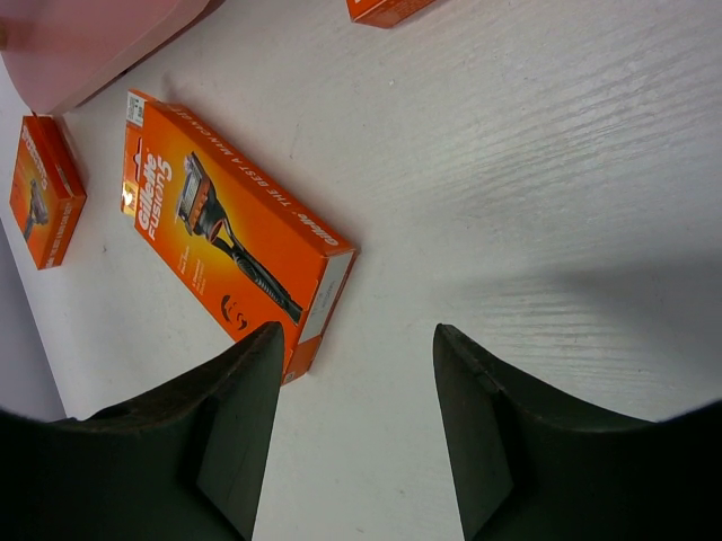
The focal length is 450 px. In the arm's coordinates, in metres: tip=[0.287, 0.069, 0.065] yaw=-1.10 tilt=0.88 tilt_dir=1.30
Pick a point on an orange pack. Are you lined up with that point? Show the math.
Orange pack: at (46, 192)
Going straight down, the gripper lands at: (447, 278)
Gap right in the image ≈ -0.449 m
Gap up in the image ≈ -0.004 m
Image right, in the arm's axes = (cos(yaw), sin(yaw)) = (cos(-1.10), sin(-1.10)) = (0.454, -0.891)
Image up, in the arm's axes = (-sin(yaw), cos(yaw)) = (0.891, 0.454)
Move = gap right · image right + gap up · image up = -0.449 · (0.454, -0.891) + (-0.004) · (0.891, 0.454) = (-0.207, 0.398) m
Goal = tip + move = (0.287, 0.069) + (-0.207, 0.398) = (0.080, 0.467) m
Distance to move = √((-0.207)² + 0.398²) = 0.449 m
Lined up (within 0.02 m)? 0.449 ≥ 0.02, so no
